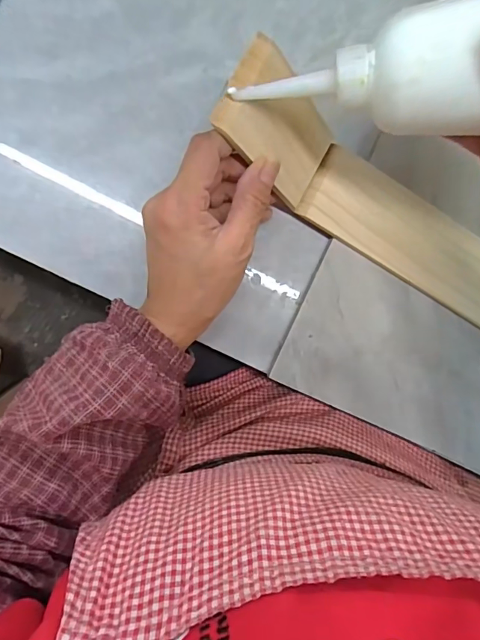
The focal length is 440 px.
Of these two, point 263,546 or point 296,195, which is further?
point 296,195

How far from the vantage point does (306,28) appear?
0.31 m

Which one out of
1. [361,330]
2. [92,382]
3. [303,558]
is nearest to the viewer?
[303,558]

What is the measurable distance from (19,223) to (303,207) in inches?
7.60

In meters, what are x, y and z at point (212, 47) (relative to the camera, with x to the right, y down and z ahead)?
(-0.019, -0.189, 0.304)

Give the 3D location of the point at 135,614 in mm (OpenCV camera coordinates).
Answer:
(-38, 108, 161)

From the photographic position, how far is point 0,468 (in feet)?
0.81

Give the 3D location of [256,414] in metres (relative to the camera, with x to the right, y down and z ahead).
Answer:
(0.014, 0.078, 0.362)

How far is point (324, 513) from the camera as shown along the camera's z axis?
0.20 m

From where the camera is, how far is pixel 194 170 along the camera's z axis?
0.24 m

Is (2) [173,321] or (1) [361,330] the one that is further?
(1) [361,330]

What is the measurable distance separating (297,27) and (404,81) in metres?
0.15

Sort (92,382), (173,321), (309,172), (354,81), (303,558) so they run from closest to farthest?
(303,558) < (354,81) < (92,382) < (173,321) < (309,172)

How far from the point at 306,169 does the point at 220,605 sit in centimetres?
25.3

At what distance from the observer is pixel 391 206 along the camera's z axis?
31.9 centimetres

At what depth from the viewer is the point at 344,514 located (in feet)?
0.64

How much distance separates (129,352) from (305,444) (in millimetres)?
170

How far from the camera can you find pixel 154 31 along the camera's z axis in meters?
0.29

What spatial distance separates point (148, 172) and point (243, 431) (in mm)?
208

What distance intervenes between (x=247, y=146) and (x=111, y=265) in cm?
12.4

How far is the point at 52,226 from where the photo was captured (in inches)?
11.67

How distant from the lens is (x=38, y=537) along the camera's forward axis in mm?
243

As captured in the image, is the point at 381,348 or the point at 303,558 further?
the point at 381,348
